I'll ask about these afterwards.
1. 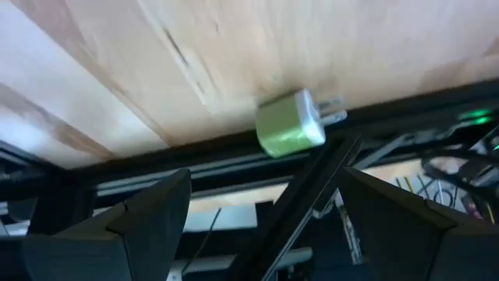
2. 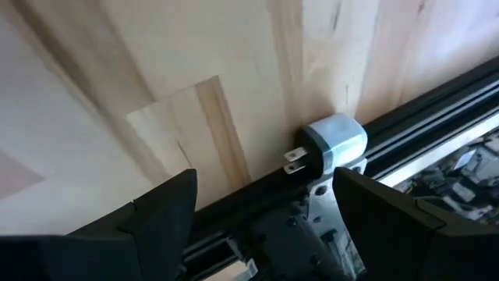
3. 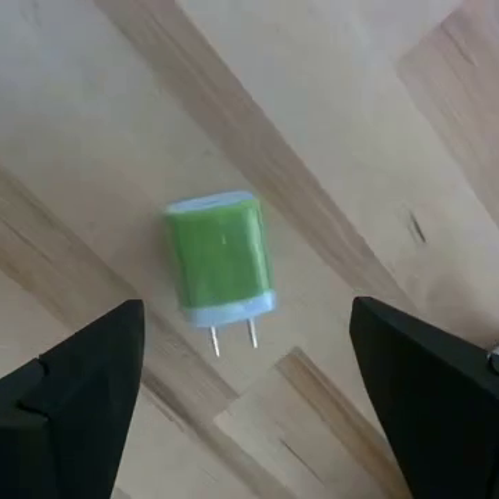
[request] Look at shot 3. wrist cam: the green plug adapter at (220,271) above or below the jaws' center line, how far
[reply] up by 0.003 m
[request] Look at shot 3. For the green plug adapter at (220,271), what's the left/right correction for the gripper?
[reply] left by 0.010 m
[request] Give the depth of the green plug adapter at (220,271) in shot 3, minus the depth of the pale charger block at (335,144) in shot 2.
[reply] -0.020 m
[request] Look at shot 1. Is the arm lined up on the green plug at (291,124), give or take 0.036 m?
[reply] yes
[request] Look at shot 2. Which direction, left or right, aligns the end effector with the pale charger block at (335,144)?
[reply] right
